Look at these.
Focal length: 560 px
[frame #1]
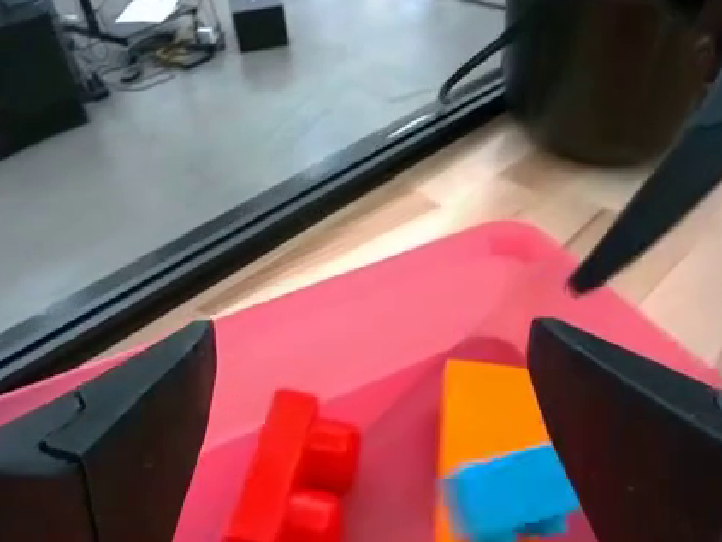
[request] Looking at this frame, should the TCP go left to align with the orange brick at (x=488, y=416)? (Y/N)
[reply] N.
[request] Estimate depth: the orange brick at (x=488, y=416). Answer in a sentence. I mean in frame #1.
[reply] The orange brick at (x=488, y=416) is at a depth of 21.4 centimeters.
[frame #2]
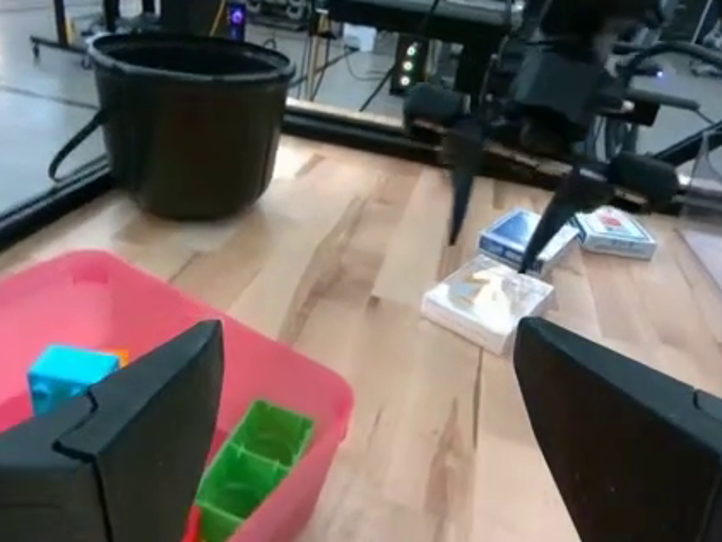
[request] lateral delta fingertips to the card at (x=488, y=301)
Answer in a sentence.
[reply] The TCP must translate sideways to align with the card at (x=488, y=301), by 10.7 centimeters to the right.
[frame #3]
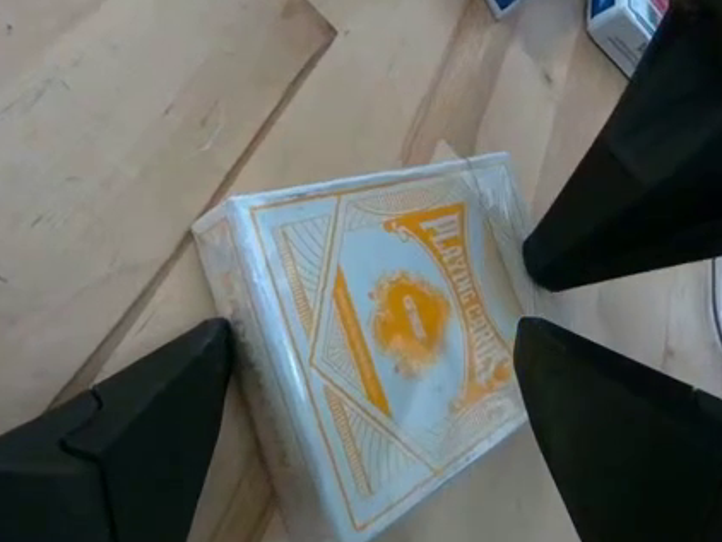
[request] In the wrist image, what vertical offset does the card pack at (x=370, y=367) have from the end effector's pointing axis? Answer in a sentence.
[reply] The vertical component of the card pack at (x=370, y=367)'s offset from the gripper axis, in the wrist image, is 0.2 centimeters down.
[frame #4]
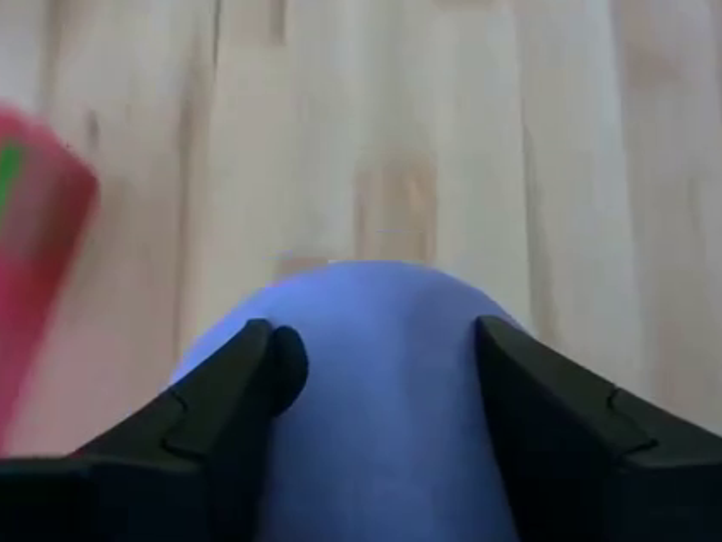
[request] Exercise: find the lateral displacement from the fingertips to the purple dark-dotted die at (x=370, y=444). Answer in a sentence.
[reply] Seen from the wrist camera, the purple dark-dotted die at (x=370, y=444) is offset from the fingertips by 0.3 centimeters to the left.
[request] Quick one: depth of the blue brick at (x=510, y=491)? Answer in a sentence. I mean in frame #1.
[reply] The distance between the lens and the blue brick at (x=510, y=491) is 15.8 centimeters.
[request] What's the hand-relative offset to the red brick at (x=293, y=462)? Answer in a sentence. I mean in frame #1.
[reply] To touch the red brick at (x=293, y=462), the robot must shift its gripper 2.2 centimeters to the left, 9.4 centimeters down and 7.3 centimeters forward.
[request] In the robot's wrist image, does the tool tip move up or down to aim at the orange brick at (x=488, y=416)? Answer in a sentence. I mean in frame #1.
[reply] In my own camera frame, to point at the orange brick at (x=488, y=416) I have to go down.
